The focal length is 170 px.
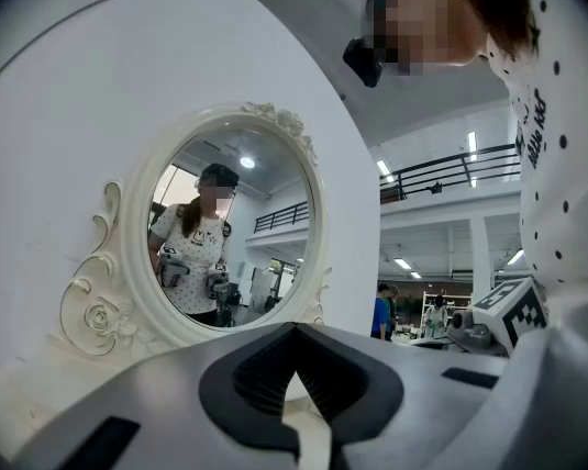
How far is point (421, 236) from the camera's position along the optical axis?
128.77 inches

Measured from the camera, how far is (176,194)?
30.6 centimetres

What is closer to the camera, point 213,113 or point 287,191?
point 213,113

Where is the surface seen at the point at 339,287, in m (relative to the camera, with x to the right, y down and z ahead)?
(0.175, 0.203, 0.612)

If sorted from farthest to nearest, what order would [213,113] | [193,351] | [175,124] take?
[213,113], [175,124], [193,351]

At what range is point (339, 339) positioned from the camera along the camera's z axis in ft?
0.256

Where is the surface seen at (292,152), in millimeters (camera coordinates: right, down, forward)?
(-4, -282, 532)

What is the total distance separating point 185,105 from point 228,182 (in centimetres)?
21.6

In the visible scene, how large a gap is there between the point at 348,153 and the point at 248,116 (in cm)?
63.3

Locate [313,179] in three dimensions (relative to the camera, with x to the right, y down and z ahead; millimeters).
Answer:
(68, -192, 557)

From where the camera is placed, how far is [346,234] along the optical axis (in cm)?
70.0

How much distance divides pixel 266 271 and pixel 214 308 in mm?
158

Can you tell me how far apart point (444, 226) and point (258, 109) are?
3.745m

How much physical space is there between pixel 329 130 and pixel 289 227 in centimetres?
55.8

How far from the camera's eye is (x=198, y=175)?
1.117 feet

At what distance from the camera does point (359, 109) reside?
3.803m

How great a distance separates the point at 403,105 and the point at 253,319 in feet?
18.340

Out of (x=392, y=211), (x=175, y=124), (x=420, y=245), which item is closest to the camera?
(x=175, y=124)

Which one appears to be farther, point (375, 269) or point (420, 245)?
point (420, 245)

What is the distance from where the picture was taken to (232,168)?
1.309ft

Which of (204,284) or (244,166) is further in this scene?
(244,166)

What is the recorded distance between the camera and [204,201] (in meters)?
0.352

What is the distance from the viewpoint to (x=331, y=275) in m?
0.576
